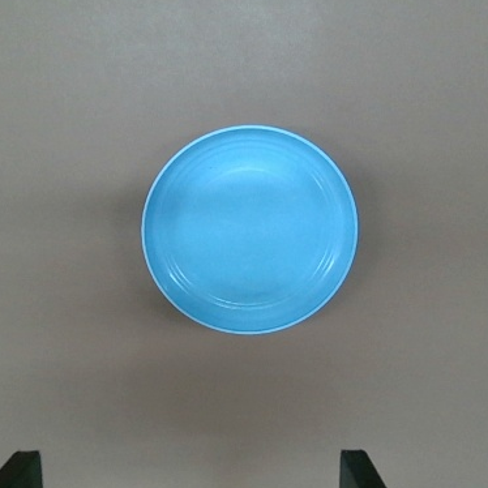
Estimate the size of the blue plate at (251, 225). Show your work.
Actual size: about 19.6 cm
Edges: (174, 305), (324, 154)
Apparent size = sqrt((324 - 174)^2 + (305 - 154)^2) = 213 px
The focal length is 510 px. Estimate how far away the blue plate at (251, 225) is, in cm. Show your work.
Depth = focal length * actual size / apparent size = 510 * 19.6 / 213 = 46.9 cm
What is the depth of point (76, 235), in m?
0.487
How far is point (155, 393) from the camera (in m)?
0.545
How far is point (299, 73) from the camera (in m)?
0.441
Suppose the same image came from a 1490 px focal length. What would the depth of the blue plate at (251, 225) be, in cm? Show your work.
Depth = focal length * actual size / apparent size = 1490 * 19.6 / 213 = 137.1 cm
